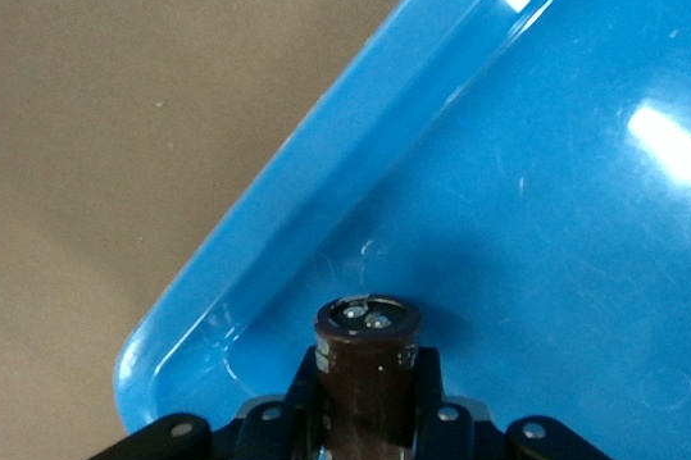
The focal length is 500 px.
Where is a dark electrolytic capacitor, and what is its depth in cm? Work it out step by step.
Location: (368, 333)
Endpoints: (327, 401), (413, 401)
Size in pixels = 413 - 327 = 86 px
True size ~ 2.3 cm
Distance from the camera = focal length * true size / size in pixels = 500 * 2.3 / 86 = 13.4 cm
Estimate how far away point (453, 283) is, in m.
0.155
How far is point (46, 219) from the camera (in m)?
0.179
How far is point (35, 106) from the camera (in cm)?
16.7
